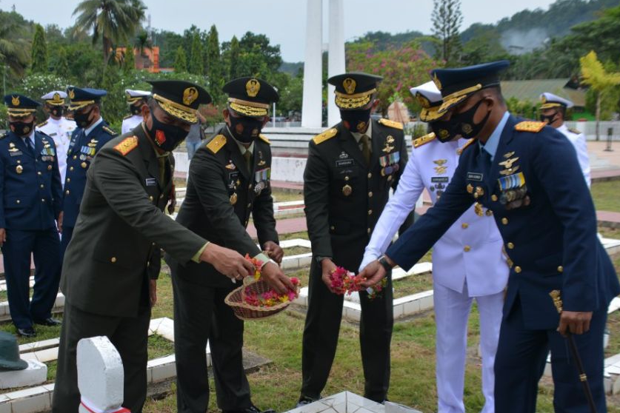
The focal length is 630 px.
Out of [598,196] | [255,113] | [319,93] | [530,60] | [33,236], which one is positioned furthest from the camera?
[530,60]

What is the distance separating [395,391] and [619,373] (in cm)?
167

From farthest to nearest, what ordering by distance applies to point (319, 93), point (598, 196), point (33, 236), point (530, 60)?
1. point (530, 60)
2. point (319, 93)
3. point (598, 196)
4. point (33, 236)

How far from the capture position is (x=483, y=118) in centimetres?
320

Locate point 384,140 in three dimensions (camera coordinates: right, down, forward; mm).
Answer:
(495, -439, 4283)

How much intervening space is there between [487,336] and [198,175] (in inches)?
79.3

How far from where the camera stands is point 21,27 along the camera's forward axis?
59.7 m

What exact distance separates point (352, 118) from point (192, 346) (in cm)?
177

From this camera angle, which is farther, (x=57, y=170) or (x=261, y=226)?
(x=57, y=170)

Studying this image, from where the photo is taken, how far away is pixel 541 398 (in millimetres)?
4714

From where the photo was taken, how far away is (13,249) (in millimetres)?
5797

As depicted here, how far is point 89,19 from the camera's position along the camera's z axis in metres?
47.3

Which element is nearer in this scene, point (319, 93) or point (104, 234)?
point (104, 234)

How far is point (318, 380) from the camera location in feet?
14.3

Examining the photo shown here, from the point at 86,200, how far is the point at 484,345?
98.8 inches

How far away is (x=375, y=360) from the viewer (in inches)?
170

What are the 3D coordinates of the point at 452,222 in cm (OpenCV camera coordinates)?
(81, 9, 365)

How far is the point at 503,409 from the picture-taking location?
10.9 ft

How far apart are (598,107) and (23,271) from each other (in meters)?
36.1

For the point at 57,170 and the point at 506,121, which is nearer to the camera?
the point at 506,121

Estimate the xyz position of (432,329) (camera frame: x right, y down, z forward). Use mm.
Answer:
(1194, 1202, 6214)

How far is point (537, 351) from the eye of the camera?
3.26m

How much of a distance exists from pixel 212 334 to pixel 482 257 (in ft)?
5.83
